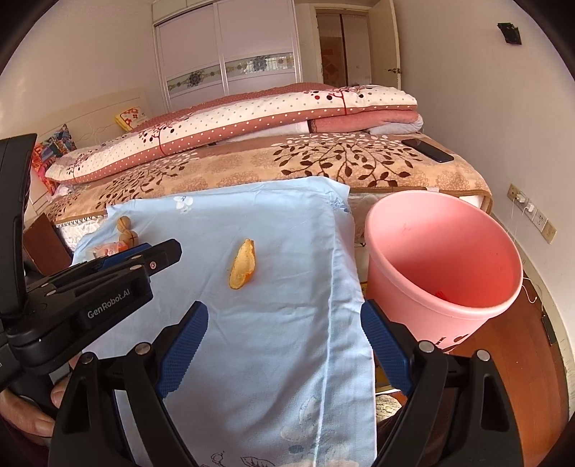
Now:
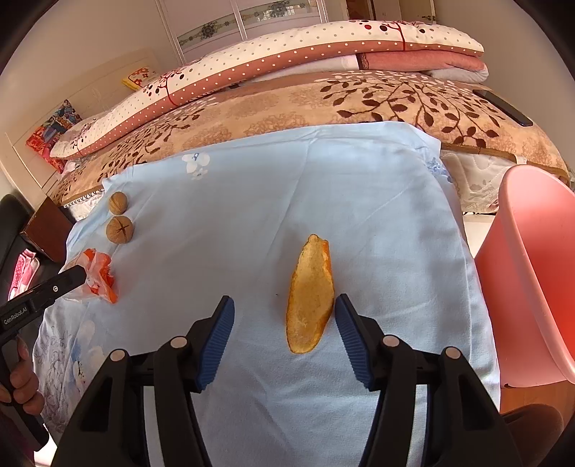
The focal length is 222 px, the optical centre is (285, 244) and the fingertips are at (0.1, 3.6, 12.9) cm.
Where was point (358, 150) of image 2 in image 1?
[285, 197]
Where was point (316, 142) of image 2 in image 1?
[260, 192]
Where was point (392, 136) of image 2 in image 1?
[311, 186]
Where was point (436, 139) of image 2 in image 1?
[347, 185]
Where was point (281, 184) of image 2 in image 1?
[236, 217]
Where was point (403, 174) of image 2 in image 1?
[311, 209]
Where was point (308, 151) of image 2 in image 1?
[255, 198]
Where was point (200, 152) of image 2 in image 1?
[186, 196]
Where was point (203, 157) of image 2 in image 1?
[188, 199]
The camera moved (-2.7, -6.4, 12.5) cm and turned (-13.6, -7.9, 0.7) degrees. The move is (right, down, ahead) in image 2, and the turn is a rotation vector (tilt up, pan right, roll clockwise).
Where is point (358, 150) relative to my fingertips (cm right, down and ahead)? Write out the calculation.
Same point in image 1: (285, 197)
Lens distortion: too large to triangulate
Depth ≈ 20.1 cm
Right of the camera ≈ 7.3 cm
Down from the camera ≈ -9.4 cm
Offset = (right, down, depth) - fingertips = (7.3, -9.4, 20.1) - (0.1, 3.6, 12.9) = (7.2, -13.0, 7.2) cm
Between the fingers? no
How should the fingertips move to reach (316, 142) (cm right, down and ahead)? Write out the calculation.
Same point in image 1: (260, 192)
Lens distortion: too large to triangulate
Depth ≈ 21.7 cm
Right of the camera ≈ 3.3 cm
Down from the camera ≈ -10.9 cm
Offset = (right, down, depth) - fingertips = (3.3, -10.9, 21.7) - (0.1, 3.6, 12.9) = (3.2, -14.5, 8.8) cm
Between the fingers? no
